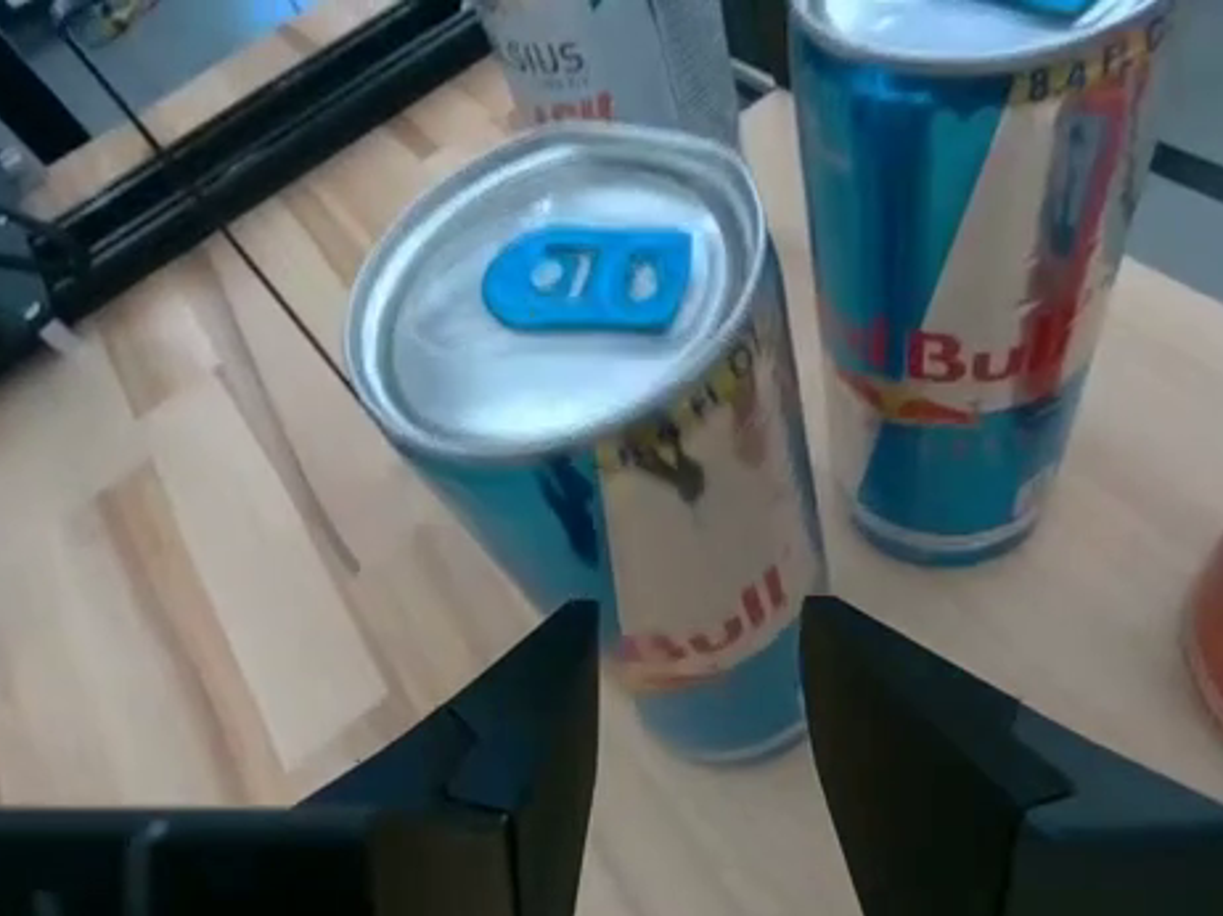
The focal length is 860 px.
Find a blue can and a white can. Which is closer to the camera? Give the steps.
Blue can: at (967, 96), depth ~ 10.9 cm
White can: at (620, 62), depth ~ 19.7 cm
Compare the depths: 10.9 < 19.7
Answer: blue can
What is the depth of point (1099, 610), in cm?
19.8
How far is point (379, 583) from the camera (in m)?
0.309
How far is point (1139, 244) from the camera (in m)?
1.364
